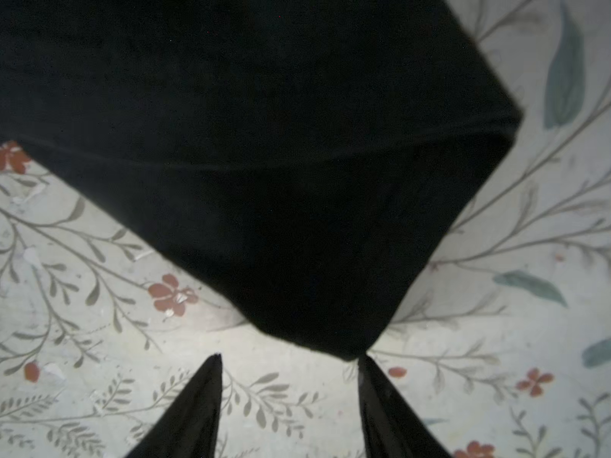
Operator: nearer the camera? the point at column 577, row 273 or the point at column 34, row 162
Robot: Should be the point at column 34, row 162.
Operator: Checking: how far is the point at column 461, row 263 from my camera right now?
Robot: Around 11 cm.
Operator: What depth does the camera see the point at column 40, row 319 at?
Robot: 10 cm, roughly.
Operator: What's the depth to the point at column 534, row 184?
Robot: Estimated at 10 cm.
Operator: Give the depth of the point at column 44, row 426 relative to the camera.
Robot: The depth is 12 cm.
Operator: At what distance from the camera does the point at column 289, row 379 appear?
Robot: Roughly 12 cm.
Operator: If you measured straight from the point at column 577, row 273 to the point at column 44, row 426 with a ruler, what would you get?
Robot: Around 25 cm, point to point.
